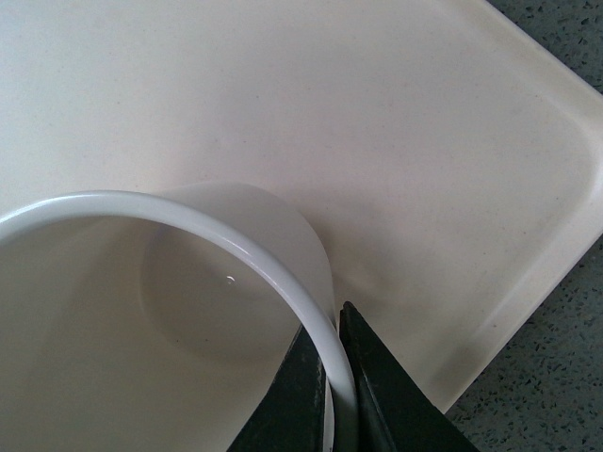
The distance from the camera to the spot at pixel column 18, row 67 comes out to 15.9 centimeters.
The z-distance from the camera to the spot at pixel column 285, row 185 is 16.2 centimeters.
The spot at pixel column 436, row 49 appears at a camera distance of 15.8 centimeters.
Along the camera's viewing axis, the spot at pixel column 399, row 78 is 15.9 centimeters out.
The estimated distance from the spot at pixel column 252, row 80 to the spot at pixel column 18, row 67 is 10.0 centimeters.
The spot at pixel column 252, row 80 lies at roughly 15.9 centimeters from the camera.
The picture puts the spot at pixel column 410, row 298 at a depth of 16.6 centimeters.
